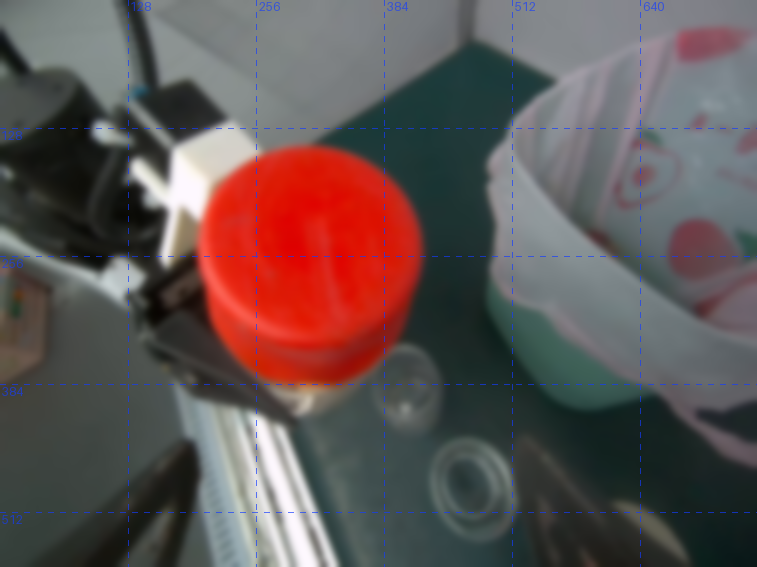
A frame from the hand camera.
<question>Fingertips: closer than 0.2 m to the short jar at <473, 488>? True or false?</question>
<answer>False.</answer>
